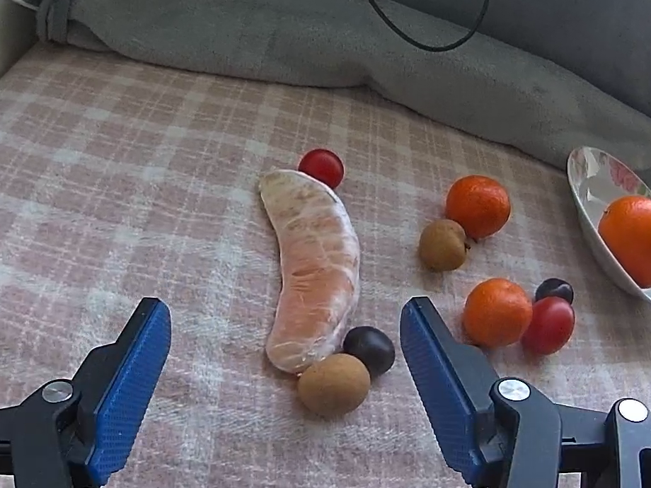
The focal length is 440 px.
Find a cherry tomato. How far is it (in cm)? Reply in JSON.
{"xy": [320, 163], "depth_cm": 23.7}
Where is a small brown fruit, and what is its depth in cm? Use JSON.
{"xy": [441, 250], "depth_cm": 21.7}
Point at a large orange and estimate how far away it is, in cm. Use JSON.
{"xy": [638, 230], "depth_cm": 23.2}
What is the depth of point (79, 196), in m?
0.199
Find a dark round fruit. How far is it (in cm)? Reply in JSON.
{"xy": [371, 345], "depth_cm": 17.4}
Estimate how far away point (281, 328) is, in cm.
17.6
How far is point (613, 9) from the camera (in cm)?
28.7
